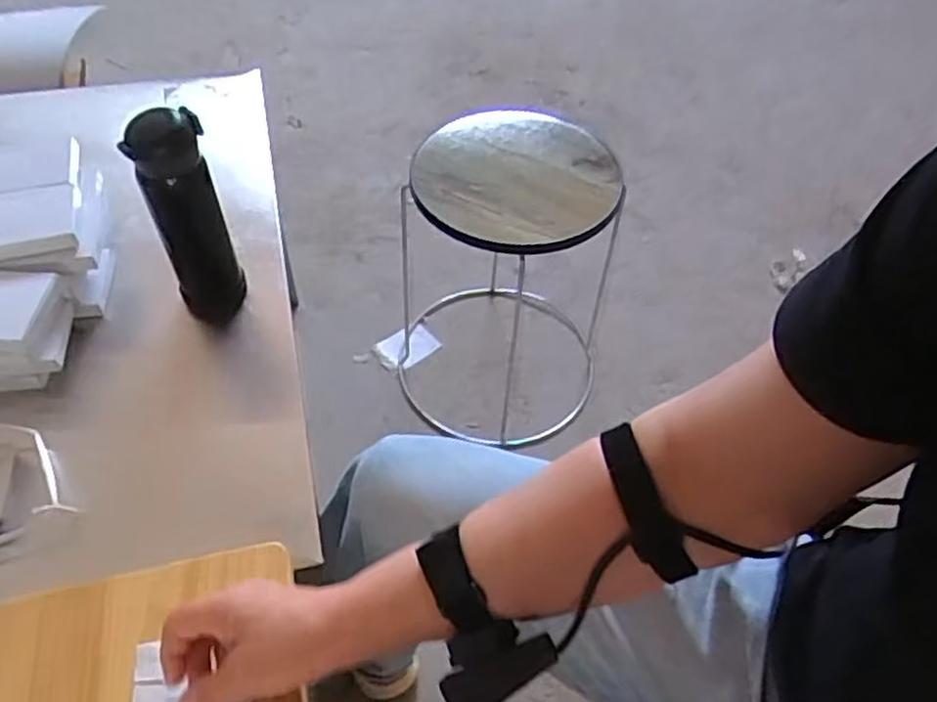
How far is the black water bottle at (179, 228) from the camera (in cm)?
72.3
